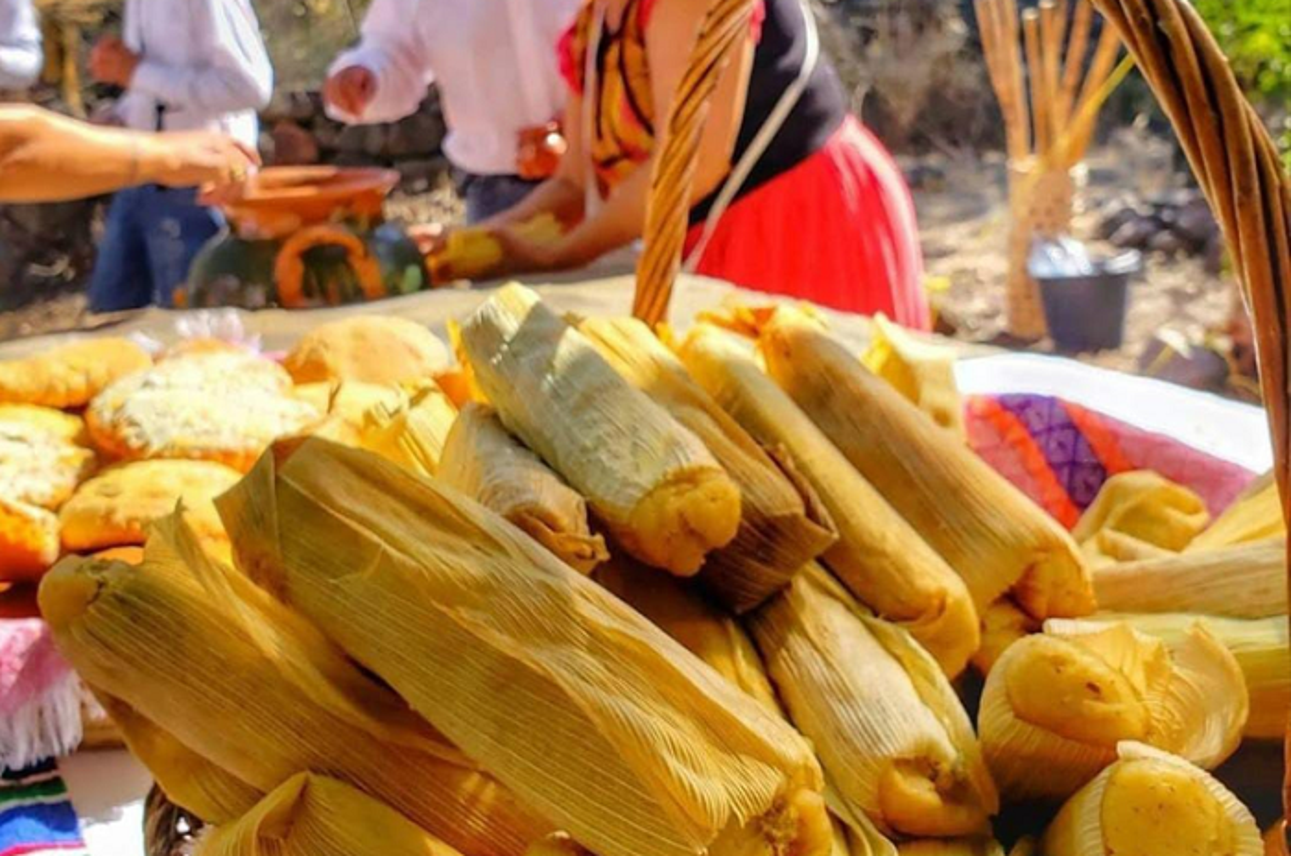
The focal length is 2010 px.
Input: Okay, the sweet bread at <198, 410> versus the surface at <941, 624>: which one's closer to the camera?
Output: surface at <941, 624>
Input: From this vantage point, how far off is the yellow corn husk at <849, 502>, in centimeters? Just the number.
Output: 77.4
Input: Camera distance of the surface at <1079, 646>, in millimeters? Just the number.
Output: 722
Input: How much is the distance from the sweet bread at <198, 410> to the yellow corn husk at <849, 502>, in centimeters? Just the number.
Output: 29.6
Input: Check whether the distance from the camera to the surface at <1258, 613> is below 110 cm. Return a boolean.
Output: True
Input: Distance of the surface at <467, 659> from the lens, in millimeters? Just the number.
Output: 696
